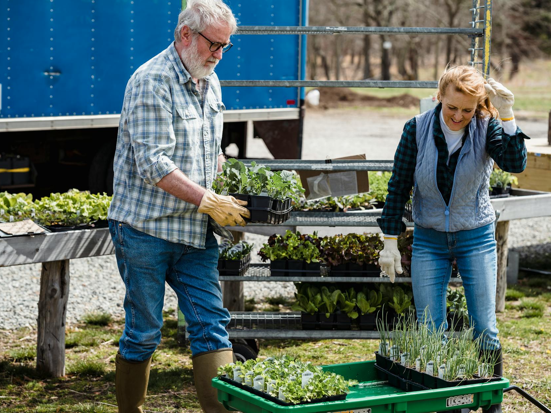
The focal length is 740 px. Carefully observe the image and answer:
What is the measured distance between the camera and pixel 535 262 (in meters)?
7.76

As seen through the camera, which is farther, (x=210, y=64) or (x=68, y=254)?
(x=68, y=254)

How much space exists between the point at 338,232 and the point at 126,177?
396 cm

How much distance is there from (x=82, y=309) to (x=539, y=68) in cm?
3875

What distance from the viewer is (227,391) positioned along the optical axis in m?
2.70

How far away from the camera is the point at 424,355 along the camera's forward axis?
2923mm

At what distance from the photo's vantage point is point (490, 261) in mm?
3352

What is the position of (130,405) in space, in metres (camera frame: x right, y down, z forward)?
(-0.63, 0.86, 3.21)

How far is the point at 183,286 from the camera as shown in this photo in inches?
123

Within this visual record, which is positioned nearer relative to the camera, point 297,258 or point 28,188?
point 297,258

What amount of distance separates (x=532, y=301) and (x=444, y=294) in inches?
124

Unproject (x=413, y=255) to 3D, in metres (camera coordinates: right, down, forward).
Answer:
(0.64, 0.23, 3.46)

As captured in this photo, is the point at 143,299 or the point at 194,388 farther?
the point at 194,388

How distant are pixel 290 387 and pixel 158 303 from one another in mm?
796

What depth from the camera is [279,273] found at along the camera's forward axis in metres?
4.26

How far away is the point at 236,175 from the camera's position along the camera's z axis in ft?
11.1

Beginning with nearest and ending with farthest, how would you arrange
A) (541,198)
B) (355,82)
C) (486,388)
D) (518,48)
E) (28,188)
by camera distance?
1. (486,388)
2. (355,82)
3. (541,198)
4. (28,188)
5. (518,48)

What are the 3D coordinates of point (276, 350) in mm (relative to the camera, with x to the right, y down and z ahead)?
(6, 974, 5047)

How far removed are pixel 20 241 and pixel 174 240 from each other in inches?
58.9

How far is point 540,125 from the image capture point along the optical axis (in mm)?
21393

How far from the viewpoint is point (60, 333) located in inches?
173

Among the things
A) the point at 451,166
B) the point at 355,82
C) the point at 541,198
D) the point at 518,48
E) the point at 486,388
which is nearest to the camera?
the point at 486,388

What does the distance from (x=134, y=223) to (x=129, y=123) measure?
15.4 inches
